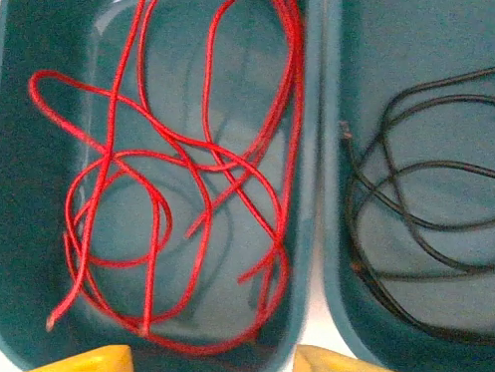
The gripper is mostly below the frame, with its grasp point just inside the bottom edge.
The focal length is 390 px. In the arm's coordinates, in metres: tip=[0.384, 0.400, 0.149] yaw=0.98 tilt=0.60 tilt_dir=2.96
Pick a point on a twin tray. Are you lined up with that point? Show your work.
Twin tray: at (427, 46)
Going straight down, the gripper lands at: (268, 307)
Gap right in the picture ≈ 0.082 m
Gap up in the picture ≈ 0.136 m
Picture right, in the arm's axes = (cos(yaw), sin(yaw)) = (cos(0.98), sin(0.98)) = (0.557, 0.830)
Picture up, in the arm's axes = (-sin(yaw), cos(yaw)) = (-0.830, 0.557)
Move = gap right * picture right + gap up * picture up = 0.082 * (0.557, 0.830) + 0.136 * (-0.830, 0.557) = (-0.067, 0.144) m
Target = tip + move = (0.384, 0.400) + (-0.067, 0.144) = (0.317, 0.544) m
Distance to move = sqrt((-0.067)^2 + 0.144^2) = 0.159 m
Lined up (within 0.02 m)? 0.159 >= 0.02, so no
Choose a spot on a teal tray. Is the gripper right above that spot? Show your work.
Teal tray: at (5, 204)
Going straight down, the gripper lands at: (268, 307)
Gap right in the picture ≈ -0.134 m
Gap up in the picture ≈ 0.052 m
Picture right, in the arm's axes = (cos(yaw), sin(yaw)) = (cos(0.98), sin(0.98)) = (0.557, 0.830)
Picture up, in the arm's axes = (-sin(yaw), cos(yaw)) = (-0.830, 0.557)
Move = gap right * picture right + gap up * picture up = -0.134 * (0.557, 0.830) + 0.052 * (-0.830, 0.557) = (-0.118, -0.082) m
Target = tip + move = (0.384, 0.400) + (-0.118, -0.082) = (0.266, 0.318) m
Distance to move = sqrt((-0.118)^2 + (-0.082)^2) = 0.144 m
Lined up (within 0.02 m)? 0.144 >= 0.02, so no
